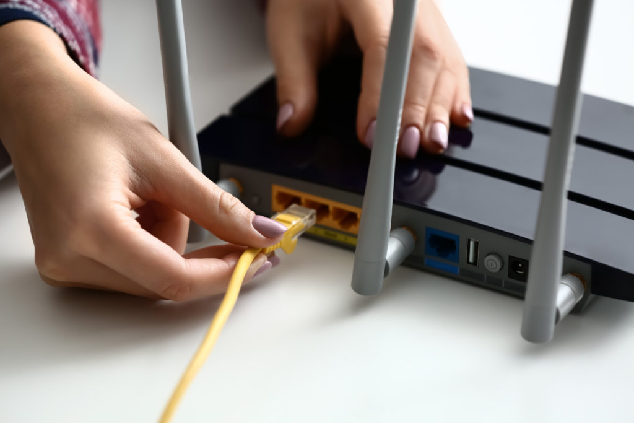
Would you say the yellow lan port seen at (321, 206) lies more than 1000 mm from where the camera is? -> No.
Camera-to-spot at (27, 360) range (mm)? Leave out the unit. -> 497
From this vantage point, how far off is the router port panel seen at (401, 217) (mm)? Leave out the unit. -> 547
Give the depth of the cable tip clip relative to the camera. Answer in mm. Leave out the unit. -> 544
